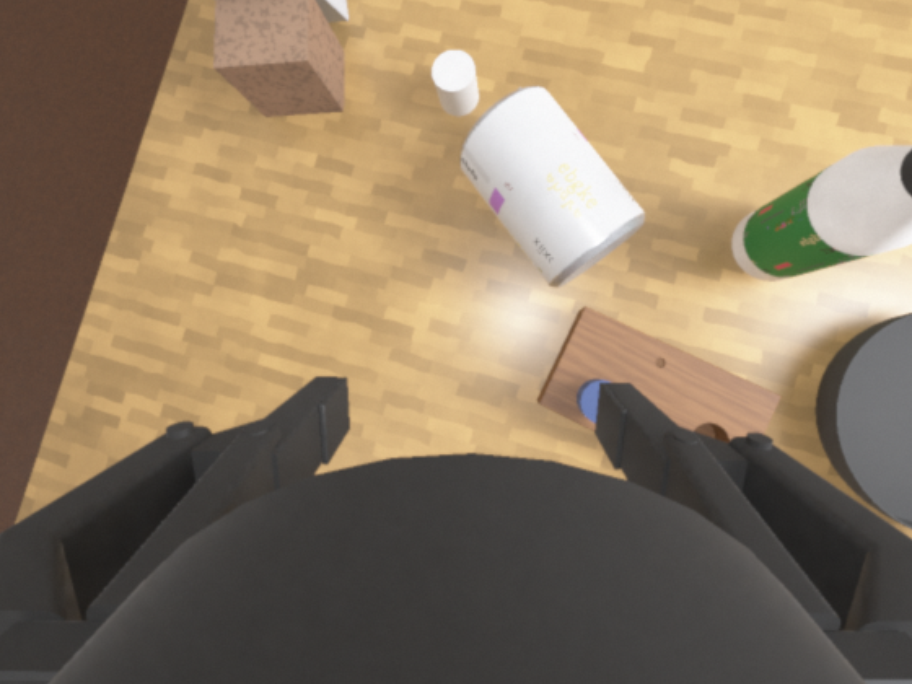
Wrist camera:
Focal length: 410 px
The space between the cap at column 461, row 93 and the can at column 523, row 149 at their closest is 0.044 m.
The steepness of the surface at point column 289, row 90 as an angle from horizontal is 90 deg.
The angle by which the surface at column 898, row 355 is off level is 0 deg.
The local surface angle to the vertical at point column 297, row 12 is 90 deg.
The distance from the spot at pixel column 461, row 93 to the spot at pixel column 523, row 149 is 0.092 m.
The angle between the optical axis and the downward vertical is 8 deg.
